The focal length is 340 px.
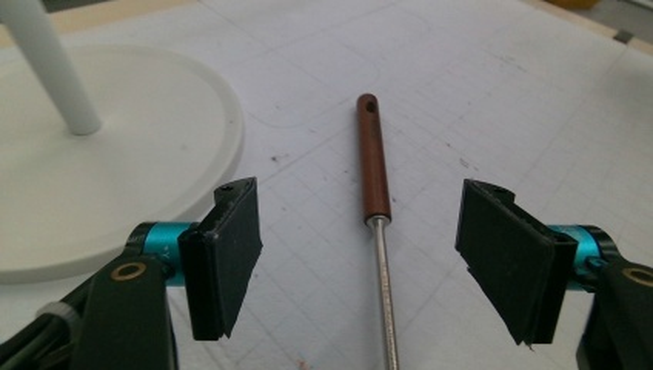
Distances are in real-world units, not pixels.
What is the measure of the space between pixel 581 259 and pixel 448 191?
0.553 feet

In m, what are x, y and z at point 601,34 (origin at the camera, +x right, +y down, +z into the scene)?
(0.408, -0.223, 0.493)

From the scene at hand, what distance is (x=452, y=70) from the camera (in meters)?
0.347

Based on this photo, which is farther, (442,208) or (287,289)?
(442,208)

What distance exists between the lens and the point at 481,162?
0.265 meters

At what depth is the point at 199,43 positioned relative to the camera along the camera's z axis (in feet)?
1.064

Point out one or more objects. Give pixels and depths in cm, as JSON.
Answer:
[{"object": "handle", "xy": [371, 158], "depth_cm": 23.0}, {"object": "thin shaft", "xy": [382, 293], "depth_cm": 18.0}]

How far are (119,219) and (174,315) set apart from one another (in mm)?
64

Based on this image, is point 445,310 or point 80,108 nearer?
point 445,310

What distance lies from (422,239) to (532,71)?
27.5 centimetres

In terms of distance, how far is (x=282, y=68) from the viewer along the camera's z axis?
314 mm

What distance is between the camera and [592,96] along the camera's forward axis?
1.141 ft

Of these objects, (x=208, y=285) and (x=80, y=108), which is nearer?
(x=208, y=285)

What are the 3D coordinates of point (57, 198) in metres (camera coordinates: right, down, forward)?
(-0.155, 0.008, 0.191)

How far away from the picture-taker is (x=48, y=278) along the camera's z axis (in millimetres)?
170

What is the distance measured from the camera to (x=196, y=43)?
324 millimetres

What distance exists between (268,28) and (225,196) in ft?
1.048

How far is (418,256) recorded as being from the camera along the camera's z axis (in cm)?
20.5
